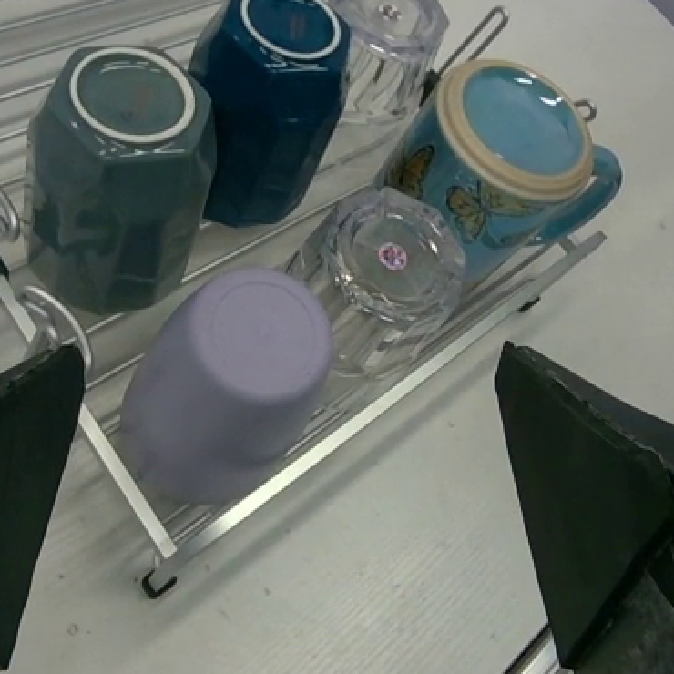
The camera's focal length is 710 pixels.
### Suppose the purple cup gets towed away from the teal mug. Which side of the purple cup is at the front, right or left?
Left

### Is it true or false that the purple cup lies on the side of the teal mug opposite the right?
True

